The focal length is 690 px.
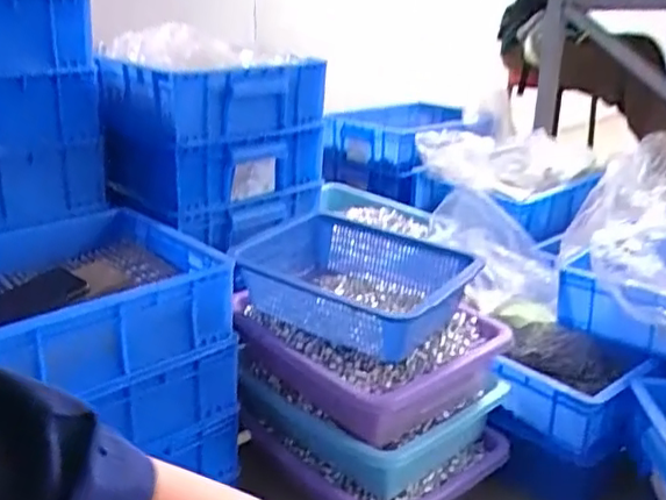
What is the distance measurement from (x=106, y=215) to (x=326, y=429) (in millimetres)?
444

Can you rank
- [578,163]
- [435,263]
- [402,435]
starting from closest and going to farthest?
1. [402,435]
2. [435,263]
3. [578,163]

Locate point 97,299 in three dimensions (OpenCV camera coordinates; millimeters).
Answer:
(-259, 54, 745)

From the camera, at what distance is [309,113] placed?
1152 millimetres

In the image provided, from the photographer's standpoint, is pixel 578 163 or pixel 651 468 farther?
pixel 578 163

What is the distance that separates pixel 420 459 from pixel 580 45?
1.760 meters

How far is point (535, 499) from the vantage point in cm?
106.4

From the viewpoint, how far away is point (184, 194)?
1038 mm

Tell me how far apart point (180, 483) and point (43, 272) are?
2.344 ft

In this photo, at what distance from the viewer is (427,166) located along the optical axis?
1.607m

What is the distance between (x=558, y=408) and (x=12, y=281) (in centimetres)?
78.9

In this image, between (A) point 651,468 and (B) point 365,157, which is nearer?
(A) point 651,468

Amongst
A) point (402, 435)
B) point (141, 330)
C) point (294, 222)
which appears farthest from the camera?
point (294, 222)

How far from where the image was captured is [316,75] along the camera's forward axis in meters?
1.109

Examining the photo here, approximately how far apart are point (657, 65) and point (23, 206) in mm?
2198

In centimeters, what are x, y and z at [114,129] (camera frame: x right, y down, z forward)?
(-33.6, -18.5, 104.2)

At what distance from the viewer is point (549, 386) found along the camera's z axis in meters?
1.028

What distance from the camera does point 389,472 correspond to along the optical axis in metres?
0.893

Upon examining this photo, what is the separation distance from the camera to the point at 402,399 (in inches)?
34.45

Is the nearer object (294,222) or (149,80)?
(149,80)

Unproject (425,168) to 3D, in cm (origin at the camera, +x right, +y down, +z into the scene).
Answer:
(21.6, -19.1, 161.1)

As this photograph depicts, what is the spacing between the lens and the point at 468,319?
1.020m

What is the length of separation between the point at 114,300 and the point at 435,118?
130.4 centimetres
